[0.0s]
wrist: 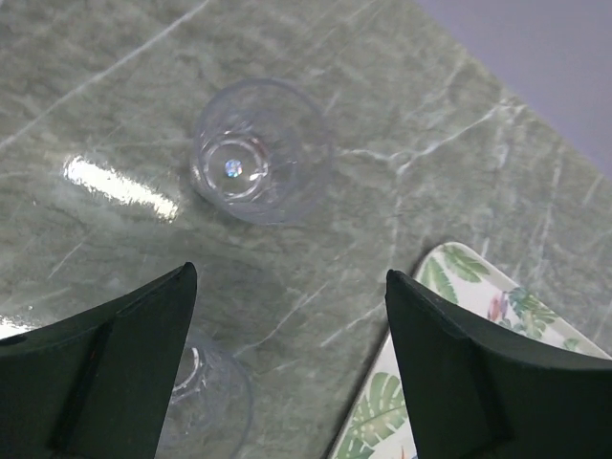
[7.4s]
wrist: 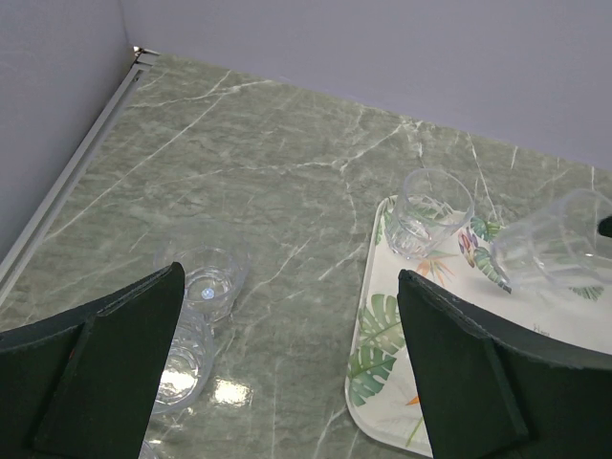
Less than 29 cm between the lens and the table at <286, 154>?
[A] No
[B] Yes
A
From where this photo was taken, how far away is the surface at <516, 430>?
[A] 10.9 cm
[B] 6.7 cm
B
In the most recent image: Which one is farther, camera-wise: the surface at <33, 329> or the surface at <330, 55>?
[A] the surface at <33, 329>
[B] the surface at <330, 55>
B
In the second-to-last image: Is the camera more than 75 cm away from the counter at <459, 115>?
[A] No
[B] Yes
A
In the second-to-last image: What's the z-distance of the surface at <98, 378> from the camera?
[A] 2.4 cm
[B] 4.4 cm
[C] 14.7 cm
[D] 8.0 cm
D
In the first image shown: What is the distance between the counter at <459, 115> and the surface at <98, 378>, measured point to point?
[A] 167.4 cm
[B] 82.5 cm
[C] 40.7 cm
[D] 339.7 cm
C
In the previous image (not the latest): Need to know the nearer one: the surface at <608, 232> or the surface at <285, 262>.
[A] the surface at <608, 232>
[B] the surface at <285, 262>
B
